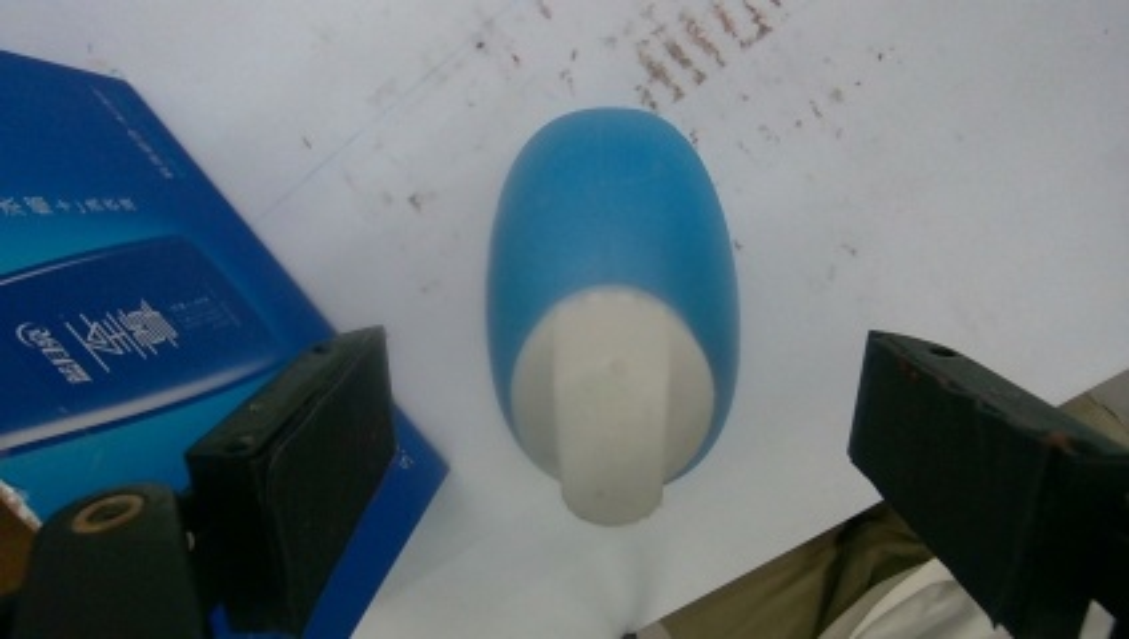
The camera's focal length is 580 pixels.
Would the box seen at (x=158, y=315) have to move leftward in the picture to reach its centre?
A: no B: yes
A
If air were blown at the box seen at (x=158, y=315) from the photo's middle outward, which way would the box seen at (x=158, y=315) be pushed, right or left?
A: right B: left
B
